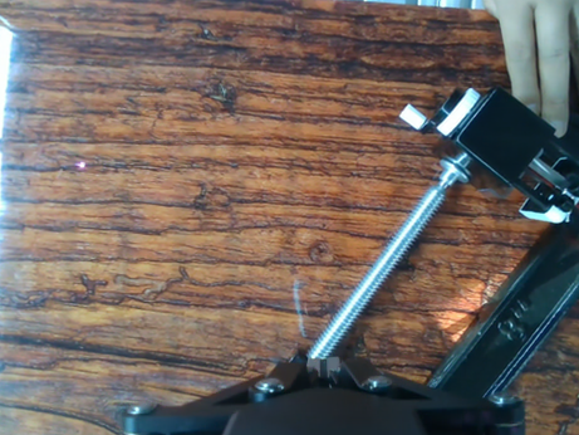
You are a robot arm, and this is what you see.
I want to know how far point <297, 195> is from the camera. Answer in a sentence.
Point <297, 195> has a depth from the camera of 0.408 m.

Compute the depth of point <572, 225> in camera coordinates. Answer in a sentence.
The distance from the camera to point <572, 225> is 0.376 m.

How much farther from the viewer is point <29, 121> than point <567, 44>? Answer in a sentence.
Taking point <567, 44> as the reference, point <29, 121> is farther away by 0.059 m.

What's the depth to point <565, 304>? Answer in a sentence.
Point <565, 304> is at a depth of 0.379 m.

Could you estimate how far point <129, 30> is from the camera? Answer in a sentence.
The camera's distance to point <129, 30> comes out to 0.413 m.

